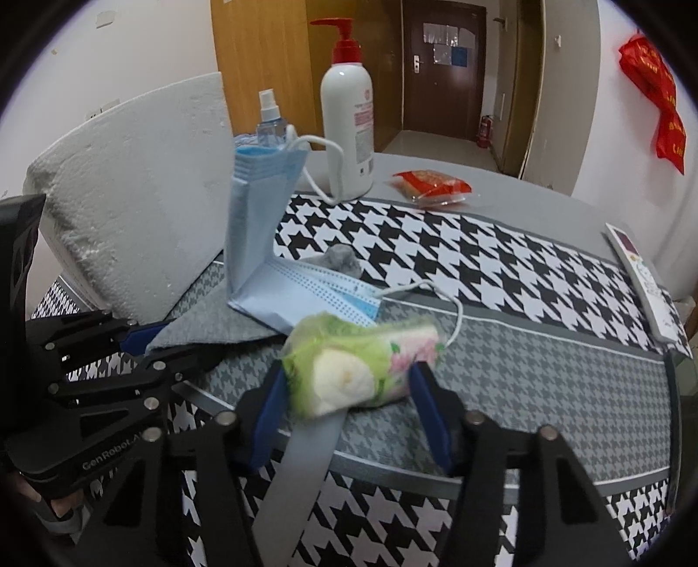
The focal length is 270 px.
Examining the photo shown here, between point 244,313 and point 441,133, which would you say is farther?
point 441,133

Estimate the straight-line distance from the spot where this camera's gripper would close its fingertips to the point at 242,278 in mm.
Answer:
83

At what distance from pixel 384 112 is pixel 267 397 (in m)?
2.844

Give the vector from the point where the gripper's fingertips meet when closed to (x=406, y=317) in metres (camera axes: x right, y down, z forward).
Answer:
(0.036, -0.023, 0.041)

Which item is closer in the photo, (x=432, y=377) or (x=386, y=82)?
(x=432, y=377)

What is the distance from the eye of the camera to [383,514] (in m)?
0.094

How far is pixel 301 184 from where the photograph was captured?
0.313m

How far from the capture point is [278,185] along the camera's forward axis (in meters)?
0.125

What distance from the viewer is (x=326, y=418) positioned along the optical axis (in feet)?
0.397

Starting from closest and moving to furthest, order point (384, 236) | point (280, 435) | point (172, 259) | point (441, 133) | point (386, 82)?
point (280, 435)
point (172, 259)
point (384, 236)
point (386, 82)
point (441, 133)

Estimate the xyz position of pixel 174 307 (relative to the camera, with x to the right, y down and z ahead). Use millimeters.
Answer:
(-144, 9, 186)

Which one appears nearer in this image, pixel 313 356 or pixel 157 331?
pixel 313 356

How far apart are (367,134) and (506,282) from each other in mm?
190

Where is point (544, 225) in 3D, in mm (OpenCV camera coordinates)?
(225, -83, 240)

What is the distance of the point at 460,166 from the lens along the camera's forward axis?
1.120 feet

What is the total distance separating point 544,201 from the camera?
279 millimetres

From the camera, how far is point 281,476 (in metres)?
0.104

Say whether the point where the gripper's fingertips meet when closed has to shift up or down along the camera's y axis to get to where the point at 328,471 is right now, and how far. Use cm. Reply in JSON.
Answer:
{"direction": "down", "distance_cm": 4.9}

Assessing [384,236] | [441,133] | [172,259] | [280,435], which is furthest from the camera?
[441,133]

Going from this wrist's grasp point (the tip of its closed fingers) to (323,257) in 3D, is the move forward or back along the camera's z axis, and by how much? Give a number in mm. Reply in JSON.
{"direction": "forward", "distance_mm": 62}

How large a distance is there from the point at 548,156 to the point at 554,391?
1.616 metres

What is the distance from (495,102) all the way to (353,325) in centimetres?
366.7

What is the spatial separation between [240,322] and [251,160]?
0.305ft

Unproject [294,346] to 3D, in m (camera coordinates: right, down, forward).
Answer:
(-0.025, 0.022, 0.118)

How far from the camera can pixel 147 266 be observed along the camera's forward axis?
0.497ft

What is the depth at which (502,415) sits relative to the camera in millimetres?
120

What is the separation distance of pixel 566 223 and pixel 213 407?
1.329 feet
